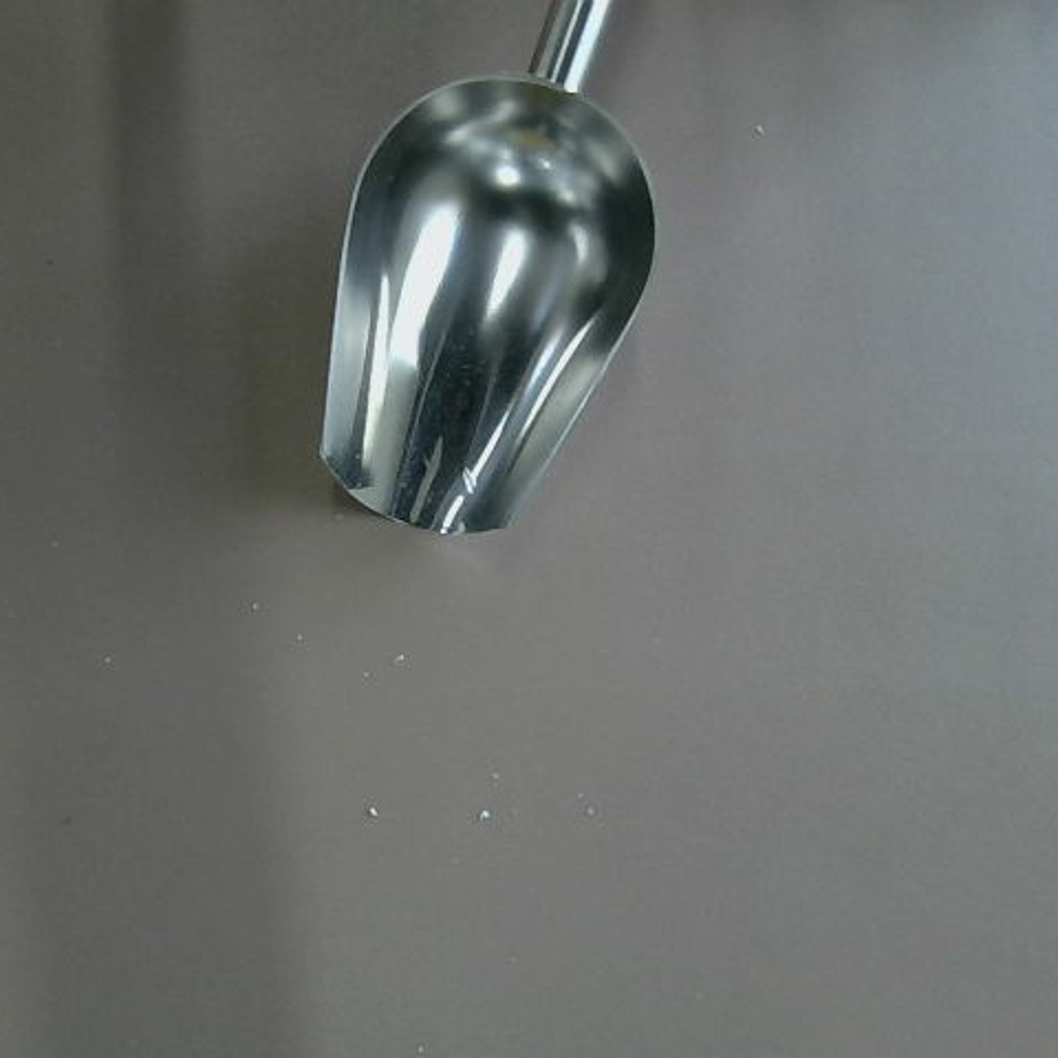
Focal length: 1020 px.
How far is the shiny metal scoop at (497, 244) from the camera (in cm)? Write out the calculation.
Physical size ~ 14.2 cm
Edge pixels: (464, 531), (517, 76)
Size in the image = sqrt((517 - 464)**2 + (531 - 76)**2) = 458 px
Depth = focal length * physical size / size in the image = 1020 * 14.2 / 458 = 31.6 cm
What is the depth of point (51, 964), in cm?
35.3
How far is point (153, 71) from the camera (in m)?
0.35
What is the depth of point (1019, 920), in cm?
36.9
